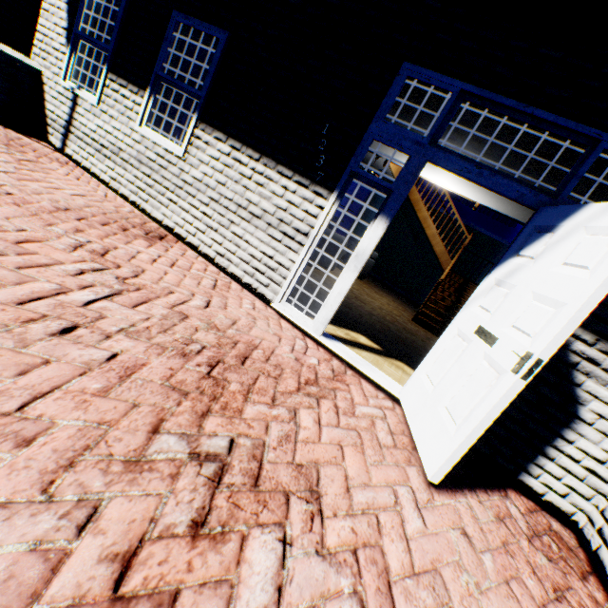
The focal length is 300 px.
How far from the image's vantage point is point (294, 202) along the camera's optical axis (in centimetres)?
364

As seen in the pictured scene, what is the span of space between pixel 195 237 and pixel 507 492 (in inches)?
182

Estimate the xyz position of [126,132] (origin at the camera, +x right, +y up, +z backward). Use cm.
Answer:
(-270, 261, -463)

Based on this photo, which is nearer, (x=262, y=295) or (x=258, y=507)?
(x=258, y=507)

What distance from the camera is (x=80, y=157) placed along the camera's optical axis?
5.09 m

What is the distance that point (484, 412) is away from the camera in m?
2.05

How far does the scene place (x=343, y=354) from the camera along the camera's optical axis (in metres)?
3.51

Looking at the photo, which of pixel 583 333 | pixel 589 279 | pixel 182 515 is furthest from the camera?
pixel 583 333

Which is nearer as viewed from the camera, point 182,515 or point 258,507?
point 182,515

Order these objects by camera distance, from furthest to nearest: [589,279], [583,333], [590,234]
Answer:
[583,333]
[590,234]
[589,279]

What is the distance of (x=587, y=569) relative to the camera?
2475 mm

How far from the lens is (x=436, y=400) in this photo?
2.61m

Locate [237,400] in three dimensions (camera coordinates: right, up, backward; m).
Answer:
(-0.45, -0.65, -2.06)

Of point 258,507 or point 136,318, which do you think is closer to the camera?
point 258,507

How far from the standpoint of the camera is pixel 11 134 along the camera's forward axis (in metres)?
4.69

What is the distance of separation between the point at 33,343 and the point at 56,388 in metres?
0.34

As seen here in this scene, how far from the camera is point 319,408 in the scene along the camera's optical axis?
2.49 m

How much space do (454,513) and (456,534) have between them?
0.20 metres

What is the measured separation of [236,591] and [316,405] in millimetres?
1455

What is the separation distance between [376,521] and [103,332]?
2031 millimetres

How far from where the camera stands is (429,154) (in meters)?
3.00

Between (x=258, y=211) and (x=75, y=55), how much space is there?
174 inches

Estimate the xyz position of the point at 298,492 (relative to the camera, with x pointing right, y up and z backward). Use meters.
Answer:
(-0.03, -1.03, -1.66)
